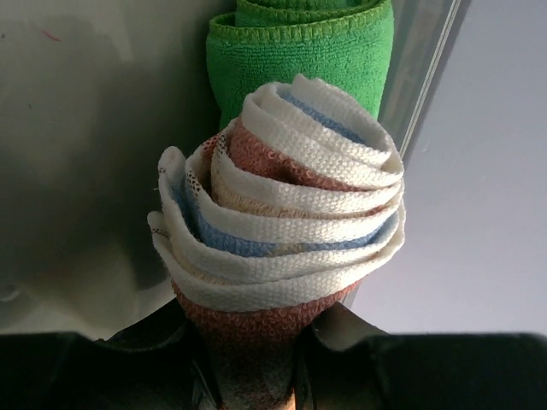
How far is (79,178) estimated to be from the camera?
0.342 ft

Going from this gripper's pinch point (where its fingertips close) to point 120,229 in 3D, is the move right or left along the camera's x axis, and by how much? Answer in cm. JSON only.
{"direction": "left", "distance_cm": 5.3}

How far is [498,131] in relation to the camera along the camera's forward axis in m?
0.204

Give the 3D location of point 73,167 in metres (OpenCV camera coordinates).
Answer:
(-0.063, -0.012, 0.101)

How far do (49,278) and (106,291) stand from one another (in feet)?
0.096

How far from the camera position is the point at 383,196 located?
0.084 metres

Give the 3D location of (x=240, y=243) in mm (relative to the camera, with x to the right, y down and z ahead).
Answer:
(-9, 8, 76)

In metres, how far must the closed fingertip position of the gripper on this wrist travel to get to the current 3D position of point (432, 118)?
0.157

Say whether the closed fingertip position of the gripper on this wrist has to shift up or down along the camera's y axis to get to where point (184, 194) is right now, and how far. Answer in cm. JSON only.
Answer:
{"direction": "up", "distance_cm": 2.8}

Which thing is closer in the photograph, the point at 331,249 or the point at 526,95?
the point at 331,249

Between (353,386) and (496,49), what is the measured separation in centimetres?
20.7

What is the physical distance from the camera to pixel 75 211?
4.23 inches

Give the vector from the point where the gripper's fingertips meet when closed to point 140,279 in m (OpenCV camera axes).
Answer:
(-0.055, 0.008, 0.003)

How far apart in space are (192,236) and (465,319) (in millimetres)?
314

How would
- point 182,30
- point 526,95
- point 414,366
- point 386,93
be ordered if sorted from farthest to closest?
point 386,93, point 526,95, point 182,30, point 414,366

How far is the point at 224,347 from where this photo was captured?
84 mm

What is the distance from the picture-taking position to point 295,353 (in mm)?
90

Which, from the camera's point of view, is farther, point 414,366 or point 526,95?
point 526,95

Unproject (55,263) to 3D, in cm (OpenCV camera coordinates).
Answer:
(-7.3, 1.8, 10.8)

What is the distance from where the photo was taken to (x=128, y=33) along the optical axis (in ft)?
0.330

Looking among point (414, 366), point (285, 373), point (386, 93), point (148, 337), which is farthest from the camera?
point (386, 93)

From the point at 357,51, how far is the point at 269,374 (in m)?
0.116

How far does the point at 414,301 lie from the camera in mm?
327

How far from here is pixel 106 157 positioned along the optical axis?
0.110 metres

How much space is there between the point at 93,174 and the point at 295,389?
92mm

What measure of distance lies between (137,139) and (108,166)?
0.046ft

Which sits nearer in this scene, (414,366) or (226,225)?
(414,366)
